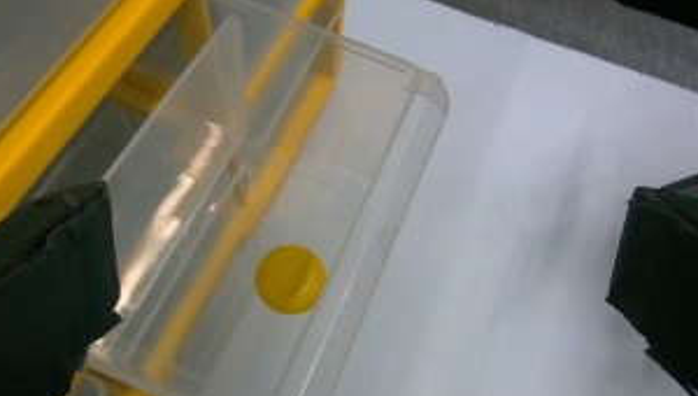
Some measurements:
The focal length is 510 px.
> What's the depth to the point at 399,313 in cm? A rough figure will do. Format: JSON
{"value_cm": 33}
> What's the depth to the point at 129,175 in cm? A rough figure will do. Format: JSON
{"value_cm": 15}
> What's the depth to the point at 661,231 in cm? A rough figure will do. Format: JSON
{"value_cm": 8}
> What's the depth to the point at 452,199 in cm? A rough figure will do. Format: JSON
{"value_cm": 37}
> What's the depth to the point at 666,129 in cm? A rough figure will do. Format: JSON
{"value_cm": 41}
> What's the depth to the point at 601,3 in cm? A rough figure will do. Format: JSON
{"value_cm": 132}
